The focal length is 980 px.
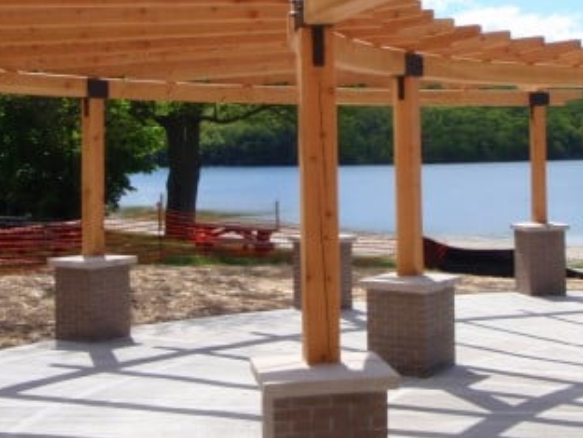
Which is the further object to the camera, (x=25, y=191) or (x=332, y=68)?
(x=25, y=191)

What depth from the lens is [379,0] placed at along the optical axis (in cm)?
511

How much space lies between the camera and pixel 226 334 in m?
10.8

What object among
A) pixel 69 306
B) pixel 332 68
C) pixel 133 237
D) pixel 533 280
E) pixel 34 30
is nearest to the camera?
pixel 332 68

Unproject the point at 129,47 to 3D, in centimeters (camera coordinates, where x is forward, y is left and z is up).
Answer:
(861, 143, 151)

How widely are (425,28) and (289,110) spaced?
16.0 meters

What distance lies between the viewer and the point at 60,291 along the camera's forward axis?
10.6 metres

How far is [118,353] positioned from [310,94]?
5060 mm

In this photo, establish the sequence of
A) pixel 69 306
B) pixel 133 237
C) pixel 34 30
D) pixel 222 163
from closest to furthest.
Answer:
pixel 34 30
pixel 69 306
pixel 133 237
pixel 222 163

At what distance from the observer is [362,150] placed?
4115cm

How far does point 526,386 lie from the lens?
8.02 m

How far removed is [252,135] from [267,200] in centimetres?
1143

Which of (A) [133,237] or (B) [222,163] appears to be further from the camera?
(B) [222,163]

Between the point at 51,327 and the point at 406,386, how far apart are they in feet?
17.6

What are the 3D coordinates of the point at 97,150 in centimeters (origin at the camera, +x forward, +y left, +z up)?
(1067, 209, 75)

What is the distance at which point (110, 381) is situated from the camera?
8.70m

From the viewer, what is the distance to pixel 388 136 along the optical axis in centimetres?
4134

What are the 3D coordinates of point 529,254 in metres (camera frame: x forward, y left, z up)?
(13.41, -3.29, -0.49)

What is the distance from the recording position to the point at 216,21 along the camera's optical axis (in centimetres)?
715

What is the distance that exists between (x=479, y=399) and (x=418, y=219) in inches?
67.0

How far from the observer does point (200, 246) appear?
68.5 feet

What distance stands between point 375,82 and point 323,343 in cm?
750

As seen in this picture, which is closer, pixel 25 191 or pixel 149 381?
pixel 149 381
